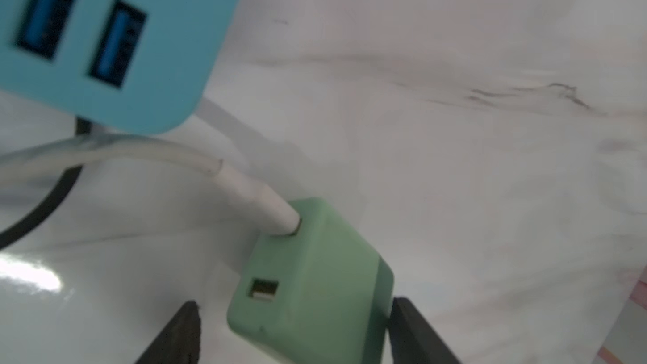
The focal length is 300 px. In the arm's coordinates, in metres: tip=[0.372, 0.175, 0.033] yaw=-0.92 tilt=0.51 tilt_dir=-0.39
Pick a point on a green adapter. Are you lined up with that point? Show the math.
Green adapter: at (315, 313)
Going straight down, the gripper lands at: (290, 323)
Error right in the picture ≈ -0.001 m
Error up in the picture ≈ 0.016 m
Picture right, in the arm's axes = (cos(yaw), sin(yaw)) = (cos(-0.92), sin(-0.92)) = (0.606, -0.796)
Picture up, in the arm's axes = (-sin(yaw), cos(yaw)) = (0.796, 0.606)
Move = error right · picture right + error up · picture up = -0.001 · (0.606, -0.796) + 0.016 · (0.796, 0.606) = (0.012, 0.010) m
Target = tip + move = (0.372, 0.175) + (0.012, 0.010) = (0.384, 0.185) m
Distance to move = √(0.012² + 0.010²) = 0.016 m
Lined up (within 0.02 m)? 0.016 < 0.02, so yes
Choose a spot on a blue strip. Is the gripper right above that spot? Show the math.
Blue strip: at (194, 12)
Going straight down, the gripper lands at: (290, 323)
Error right in the picture ≈ -0.027 m
Error up in the picture ≈ 0.081 m
Picture right, in the arm's axes = (cos(yaw), sin(yaw)) = (cos(-0.92), sin(-0.92)) = (0.606, -0.796)
Picture up, in the arm's axes = (-sin(yaw), cos(yaw)) = (0.796, 0.606)
Move = error right · picture right + error up · picture up = -0.027 · (0.606, -0.796) + 0.081 · (0.796, 0.606) = (0.048, 0.071) m
Target = tip + move = (0.372, 0.175) + (0.048, 0.071) = (0.420, 0.246) m
Distance to move = √(0.048² + 0.071²) = 0.086 m
Lined up (within 0.02 m)? 0.086 ≥ 0.02, so no
